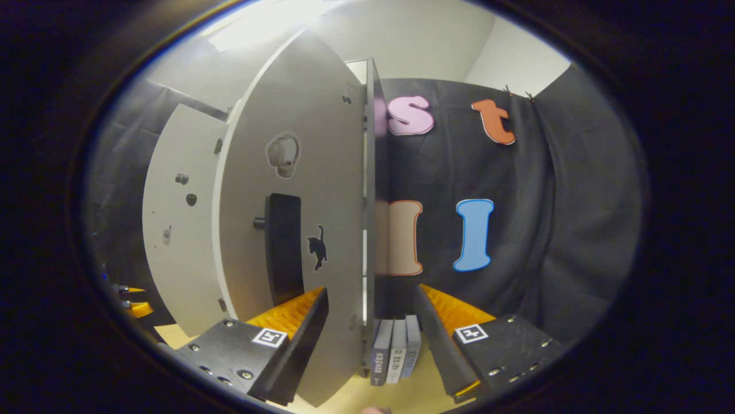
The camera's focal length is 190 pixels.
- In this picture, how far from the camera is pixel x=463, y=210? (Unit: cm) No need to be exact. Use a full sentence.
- Seen from the camera, pixel x=463, y=210 lies at a depth of 63 centimeters.
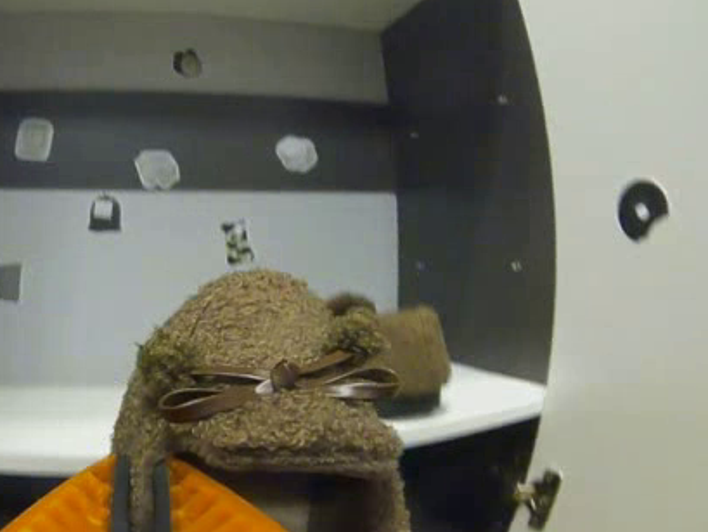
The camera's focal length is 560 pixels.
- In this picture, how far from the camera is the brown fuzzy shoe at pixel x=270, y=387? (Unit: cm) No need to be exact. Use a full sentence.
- Seen from the camera, the brown fuzzy shoe at pixel x=270, y=387 lies at a depth of 15 centimeters.
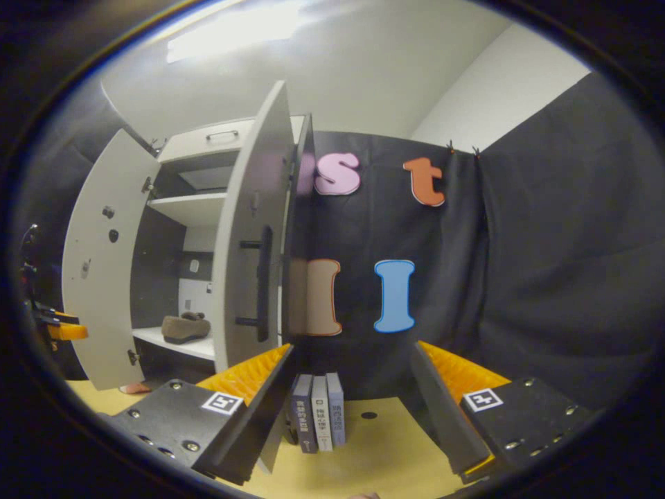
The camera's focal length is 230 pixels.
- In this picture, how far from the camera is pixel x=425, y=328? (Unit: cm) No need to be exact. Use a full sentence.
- Seen from the camera, pixel x=425, y=328 lies at a depth of 76 centimeters.
